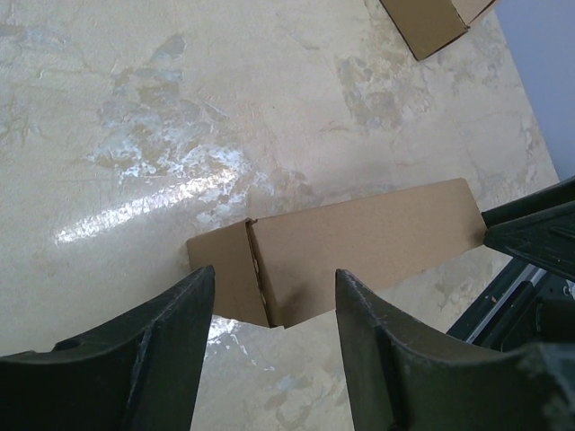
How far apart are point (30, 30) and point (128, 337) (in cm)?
22.4

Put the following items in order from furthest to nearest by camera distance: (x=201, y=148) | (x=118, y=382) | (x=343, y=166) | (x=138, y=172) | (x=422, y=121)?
(x=422, y=121), (x=343, y=166), (x=201, y=148), (x=138, y=172), (x=118, y=382)

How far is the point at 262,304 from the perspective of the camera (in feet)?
0.50

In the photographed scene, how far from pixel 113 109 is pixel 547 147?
68.1 cm

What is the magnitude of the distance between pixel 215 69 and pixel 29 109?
126 millimetres

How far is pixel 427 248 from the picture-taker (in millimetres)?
211

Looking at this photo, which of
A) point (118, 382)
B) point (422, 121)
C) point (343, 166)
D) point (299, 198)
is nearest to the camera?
point (118, 382)

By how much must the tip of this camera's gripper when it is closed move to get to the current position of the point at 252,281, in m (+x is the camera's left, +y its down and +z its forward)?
(0.010, 0.004, 0.010)

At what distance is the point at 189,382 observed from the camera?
0.11 m

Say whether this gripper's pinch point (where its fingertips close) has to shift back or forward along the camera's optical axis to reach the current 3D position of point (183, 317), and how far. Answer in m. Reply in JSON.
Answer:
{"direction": "back", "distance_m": 0.045}

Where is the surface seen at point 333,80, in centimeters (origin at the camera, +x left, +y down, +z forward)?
(-3.9, -13.1, 33.2)

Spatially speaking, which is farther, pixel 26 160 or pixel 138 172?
pixel 138 172

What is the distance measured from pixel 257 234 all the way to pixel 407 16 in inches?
13.97

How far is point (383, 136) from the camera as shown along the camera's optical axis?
356 millimetres

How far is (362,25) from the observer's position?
0.37 metres

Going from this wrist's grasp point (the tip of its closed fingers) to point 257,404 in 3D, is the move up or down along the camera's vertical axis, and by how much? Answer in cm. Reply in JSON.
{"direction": "down", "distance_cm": 10.5}

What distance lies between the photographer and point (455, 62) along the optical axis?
0.46m

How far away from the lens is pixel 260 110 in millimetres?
283

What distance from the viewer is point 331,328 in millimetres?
285

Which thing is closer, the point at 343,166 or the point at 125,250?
the point at 125,250

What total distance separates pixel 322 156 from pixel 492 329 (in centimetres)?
28.7

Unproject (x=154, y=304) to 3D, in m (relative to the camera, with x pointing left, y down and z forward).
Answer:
(0.040, 0.025, 0.101)

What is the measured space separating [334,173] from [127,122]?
0.17 metres

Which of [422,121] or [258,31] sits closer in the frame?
[258,31]

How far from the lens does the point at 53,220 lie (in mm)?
197

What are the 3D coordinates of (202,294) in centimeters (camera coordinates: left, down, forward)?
(3.3, 2.7, 12.5)

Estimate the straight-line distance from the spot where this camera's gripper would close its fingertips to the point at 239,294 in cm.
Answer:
3.5
